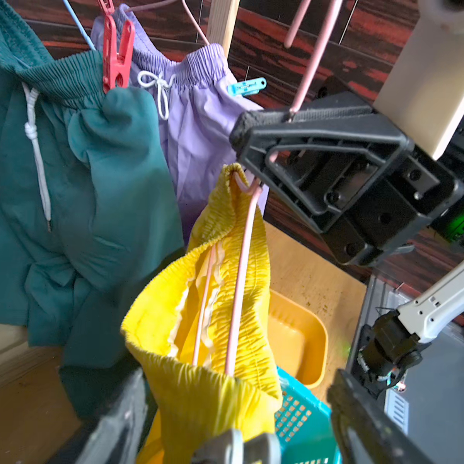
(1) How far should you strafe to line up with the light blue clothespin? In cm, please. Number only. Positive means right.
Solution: 2.1
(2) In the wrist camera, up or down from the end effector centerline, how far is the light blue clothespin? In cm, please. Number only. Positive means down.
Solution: -9.5
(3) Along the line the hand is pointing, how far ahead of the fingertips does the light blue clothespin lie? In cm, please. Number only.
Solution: 32.9
